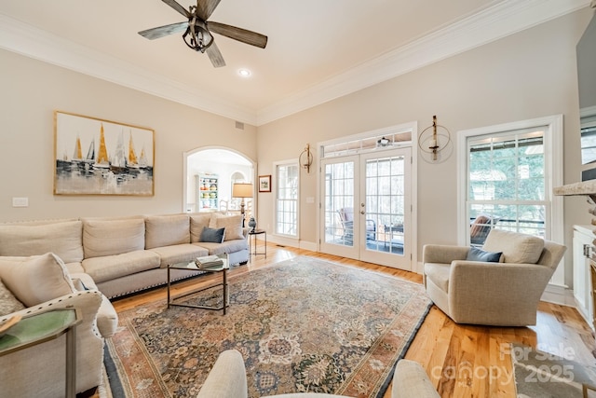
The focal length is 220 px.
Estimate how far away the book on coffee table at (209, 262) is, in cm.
247.3
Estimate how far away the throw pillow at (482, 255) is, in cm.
223.0
